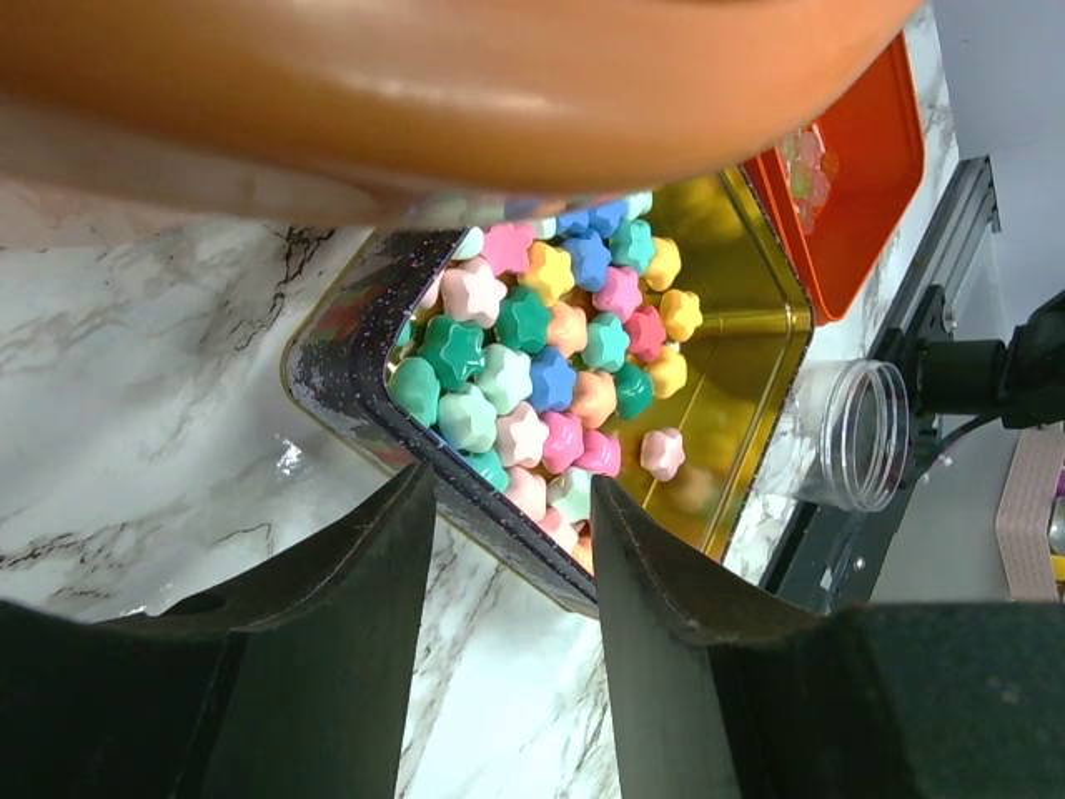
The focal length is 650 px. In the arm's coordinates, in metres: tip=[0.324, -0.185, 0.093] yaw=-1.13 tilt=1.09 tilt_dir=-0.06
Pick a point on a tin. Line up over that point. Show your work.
Tin: at (341, 358)
Where the gripper would land: (353, 470)
Error right in the image ~ -0.023 m
Error up in the image ~ 0.031 m
Image right, in the arm's axes = (cos(yaw), sin(yaw)) = (cos(-1.13), sin(-1.13)) = (0.427, -0.904)
Image up, in the arm's axes = (-sin(yaw), cos(yaw)) = (0.904, 0.427)
Move = error right * image right + error up * image up = -0.023 * (0.427, -0.904) + 0.031 * (0.904, 0.427) = (0.018, 0.034) m
Goal = tip + move = (0.324, -0.185) + (0.018, 0.034) = (0.342, -0.151) m
Distance to move = sqrt(0.018**2 + 0.034**2) = 0.038 m
Lined up before moving (within 0.02 m)? 0.038 >= 0.02, so no
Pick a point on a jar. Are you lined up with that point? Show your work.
Jar: at (857, 433)
Where the gripper would land: (353, 470)
Error right in the image ~ 0.268 m
Error up in the image ~ 0.007 m
Image right, in the arm's axes = (cos(yaw), sin(yaw)) = (cos(-1.13), sin(-1.13)) = (0.427, -0.904)
Image up, in the arm's axes = (-sin(yaw), cos(yaw)) = (0.904, 0.427)
Move = error right * image right + error up * image up = 0.268 * (0.427, -0.904) + 0.007 * (0.904, 0.427) = (0.121, -0.239) m
Goal = tip + move = (0.324, -0.185) + (0.121, -0.239) = (0.445, -0.424) m
Distance to move = sqrt(0.121**2 + (-0.239)**2) = 0.268 m
Lined up (within 0.02 m)? 0.268 >= 0.02, so no
